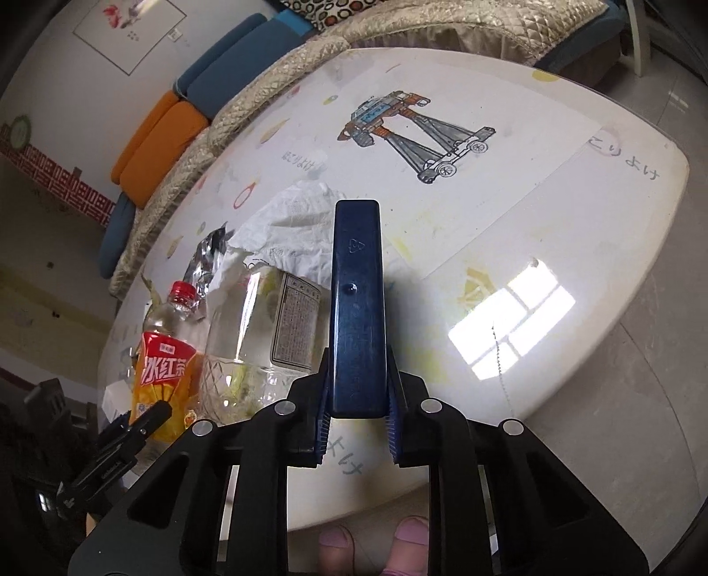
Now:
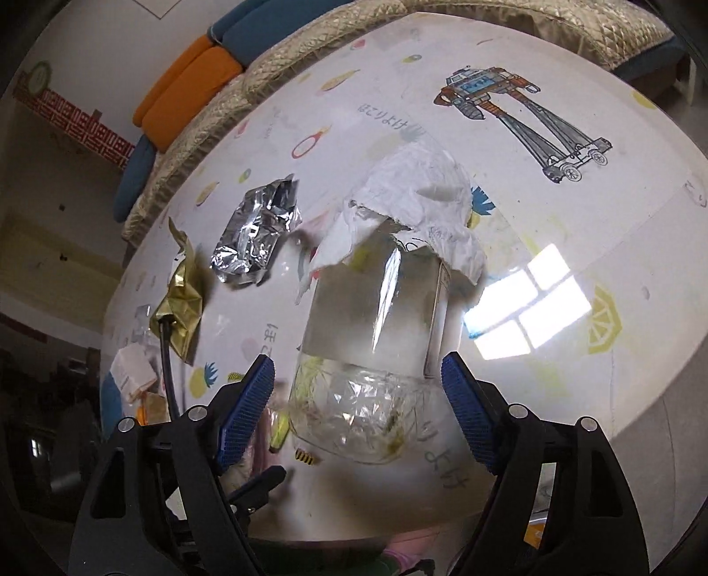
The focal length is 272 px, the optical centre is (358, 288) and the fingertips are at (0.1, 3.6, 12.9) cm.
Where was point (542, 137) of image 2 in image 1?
[422, 145]
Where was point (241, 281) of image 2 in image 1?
[196, 317]
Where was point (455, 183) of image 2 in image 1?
[320, 209]
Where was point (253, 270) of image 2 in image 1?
[202, 307]
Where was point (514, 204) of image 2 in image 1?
[387, 213]
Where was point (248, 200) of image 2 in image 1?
[199, 249]
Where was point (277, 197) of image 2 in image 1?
[215, 244]
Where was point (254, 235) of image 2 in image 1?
[199, 277]
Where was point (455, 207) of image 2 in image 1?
[320, 228]
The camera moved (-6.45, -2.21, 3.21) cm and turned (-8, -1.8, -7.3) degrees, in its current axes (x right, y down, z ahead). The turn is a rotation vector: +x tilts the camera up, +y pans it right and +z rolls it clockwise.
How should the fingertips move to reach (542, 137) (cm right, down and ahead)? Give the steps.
Same point in image 1: (422, 145)
Lens distortion: too large to triangulate
Estimated depth ≈ 14.8 cm
Right of the camera ≈ 14.1 cm
Down from the camera ≈ -11.6 cm
Offset = (right, down, depth) − fingertips = (14.1, -11.6, 14.8) − (0.1, 3.6, 12.9) = (14.0, -15.2, 1.9) cm
Would the fingertips close on that exact spot? no
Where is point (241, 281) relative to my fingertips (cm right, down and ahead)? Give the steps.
Same point in image 1: (196, 317)
Lens distortion: too large to triangulate
Estimated depth ≈ 23.9 cm
Right of the camera ≈ -11.0 cm
Down from the camera ≈ -0.7 cm
Offset = (right, down, depth) − fingertips = (-11.0, -0.7, 23.9) − (0.1, 3.6, 12.9) = (-11.1, -4.3, 11.0) cm
Would the fingertips close on that exact spot? no
